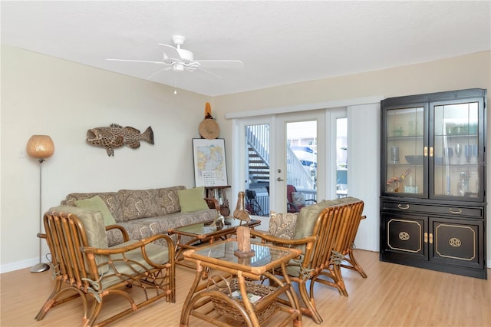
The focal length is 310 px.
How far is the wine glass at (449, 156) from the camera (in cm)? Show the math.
Edges: (449, 147), (447, 164)
Physical size ≈ 20.4 cm
Apparent size = sqrt((449 - 447)^2 + (164 - 147)^2) = 17 px
Distance = focal length * physical size / apparent size = 310 * 20.4 / 17 = 372.0 cm
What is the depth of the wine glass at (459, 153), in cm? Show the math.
Edges: (458, 143), (458, 164)
Physical size ≈ 24.5 cm
Apparent size = 164 - 143 = 21 px
Distance = focal length * physical size / apparent size = 310 * 24.5 / 21 = 361.7 cm
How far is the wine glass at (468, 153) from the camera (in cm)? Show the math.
Edges: (468, 144), (466, 164)
Physical size ≈ 22.6 cm
Apparent size = sqrt((468 - 466)^2 + (164 - 144)^2) = 20 px
Distance = focal length * physical size / apparent size = 310 * 22.6 / 20 = 350.3 cm
